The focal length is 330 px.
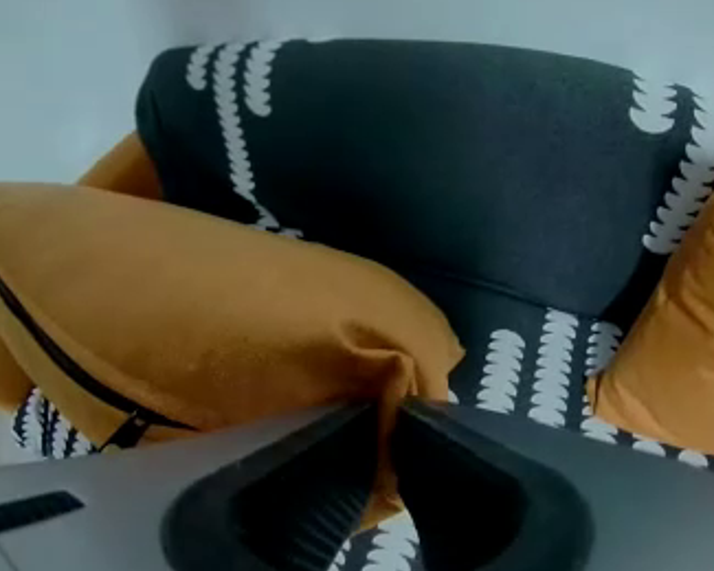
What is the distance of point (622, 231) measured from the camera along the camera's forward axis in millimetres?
286

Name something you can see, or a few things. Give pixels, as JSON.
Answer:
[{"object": "cushion", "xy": [183, 308]}]

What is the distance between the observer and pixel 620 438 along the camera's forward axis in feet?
1.000

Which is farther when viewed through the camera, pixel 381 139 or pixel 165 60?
pixel 165 60

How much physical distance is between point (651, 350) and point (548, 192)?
0.190 metres

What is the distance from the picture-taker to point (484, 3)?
236mm

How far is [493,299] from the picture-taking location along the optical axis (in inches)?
16.97

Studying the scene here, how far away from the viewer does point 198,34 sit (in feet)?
1.332

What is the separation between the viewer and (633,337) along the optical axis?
282mm

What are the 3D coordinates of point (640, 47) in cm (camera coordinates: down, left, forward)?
(-21.5, -26.6, 19.6)

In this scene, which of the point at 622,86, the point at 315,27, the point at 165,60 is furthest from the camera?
the point at 165,60

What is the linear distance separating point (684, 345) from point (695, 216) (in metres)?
0.136

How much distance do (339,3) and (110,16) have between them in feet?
1.672

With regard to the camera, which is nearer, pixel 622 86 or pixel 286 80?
pixel 622 86

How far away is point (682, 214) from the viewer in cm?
24.0

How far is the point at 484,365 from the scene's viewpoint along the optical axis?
1.280ft

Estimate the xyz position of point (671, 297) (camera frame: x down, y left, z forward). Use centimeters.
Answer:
(2.2, -28.0, 22.8)

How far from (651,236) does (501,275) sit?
18.5 cm
